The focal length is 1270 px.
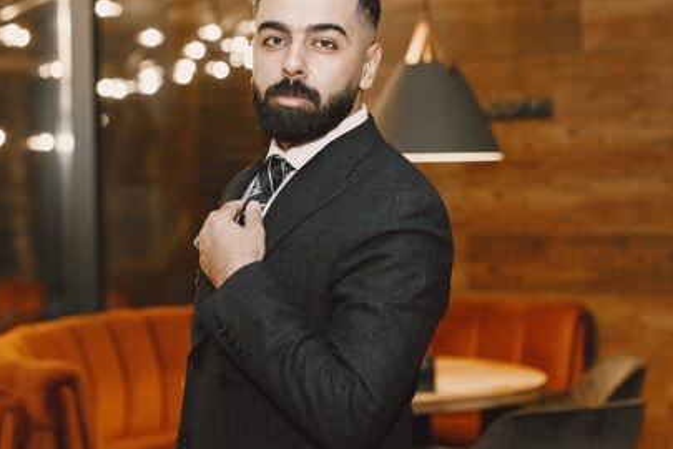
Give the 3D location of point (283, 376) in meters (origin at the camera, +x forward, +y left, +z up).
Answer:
(1.43, 0.06, -0.17)

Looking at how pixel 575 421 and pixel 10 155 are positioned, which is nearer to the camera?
pixel 575 421

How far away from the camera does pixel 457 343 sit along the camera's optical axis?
18.1 feet

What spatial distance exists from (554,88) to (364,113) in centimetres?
398

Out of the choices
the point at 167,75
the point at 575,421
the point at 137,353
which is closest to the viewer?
the point at 575,421

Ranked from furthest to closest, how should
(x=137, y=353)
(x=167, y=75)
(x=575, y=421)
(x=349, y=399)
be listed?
(x=167, y=75), (x=137, y=353), (x=575, y=421), (x=349, y=399)

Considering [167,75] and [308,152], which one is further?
[167,75]

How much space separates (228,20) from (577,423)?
9.74 ft

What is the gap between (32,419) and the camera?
3462 millimetres

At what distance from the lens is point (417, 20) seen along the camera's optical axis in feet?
19.3

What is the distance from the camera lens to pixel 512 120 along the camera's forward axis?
560 centimetres

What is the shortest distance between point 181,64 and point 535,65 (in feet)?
5.19

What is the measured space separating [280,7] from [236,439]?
20.9 inches

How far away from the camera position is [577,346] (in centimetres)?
524

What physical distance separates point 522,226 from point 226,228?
4.19 m

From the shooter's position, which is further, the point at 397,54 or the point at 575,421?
the point at 397,54

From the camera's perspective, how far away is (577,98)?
17.9 ft

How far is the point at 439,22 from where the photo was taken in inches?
230

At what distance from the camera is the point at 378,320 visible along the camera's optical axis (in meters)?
1.44

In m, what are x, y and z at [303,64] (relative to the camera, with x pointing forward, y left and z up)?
(1.53, 0.04, 0.19)

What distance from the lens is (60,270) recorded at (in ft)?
17.4

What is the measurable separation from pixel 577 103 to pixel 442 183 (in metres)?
0.73

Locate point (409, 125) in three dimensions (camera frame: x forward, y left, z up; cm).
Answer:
(423, -24, 33)
